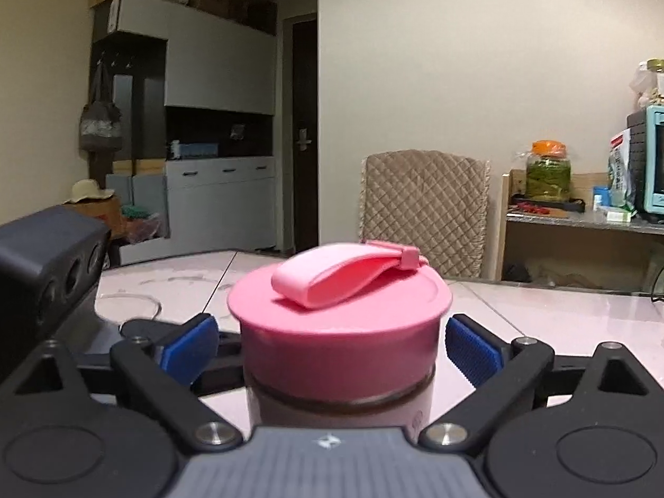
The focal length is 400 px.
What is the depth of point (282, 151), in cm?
333.5
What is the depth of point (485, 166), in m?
1.154
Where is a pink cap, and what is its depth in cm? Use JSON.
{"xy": [339, 322], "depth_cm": 12.6}
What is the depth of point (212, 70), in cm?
259.7
